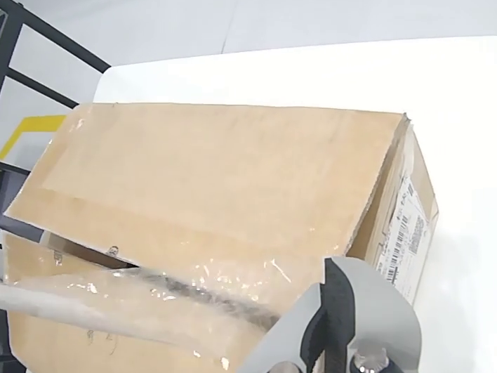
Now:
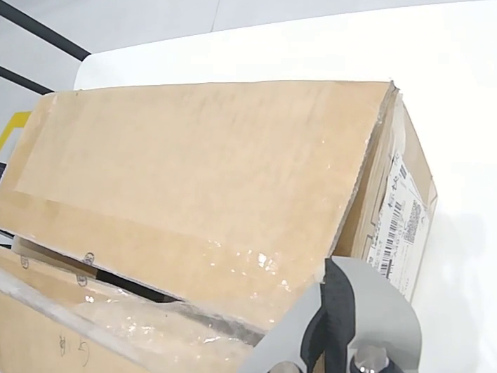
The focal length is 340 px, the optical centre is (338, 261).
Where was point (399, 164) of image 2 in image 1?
[407, 183]
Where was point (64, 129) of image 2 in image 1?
[98, 138]
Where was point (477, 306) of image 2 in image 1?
[473, 316]
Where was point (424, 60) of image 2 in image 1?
[429, 87]
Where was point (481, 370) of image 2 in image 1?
out of view
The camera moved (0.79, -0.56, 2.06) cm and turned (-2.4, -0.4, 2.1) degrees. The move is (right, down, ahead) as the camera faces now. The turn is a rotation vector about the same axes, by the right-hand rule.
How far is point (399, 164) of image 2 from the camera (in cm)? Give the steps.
Match in image 1: (407, 183)
Lens distortion: small
Without the rotation = (407, 183) rotated by (2.4, 0.4, -2.1) degrees = (407, 165)
Disparity in x = 407 - 399 = 8 px, too small to triangulate
Depth ~ 17.4 cm
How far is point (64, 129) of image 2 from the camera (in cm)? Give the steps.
Match in image 1: (98, 138)
Lens distortion: too large to triangulate
Depth ~ 23.9 cm
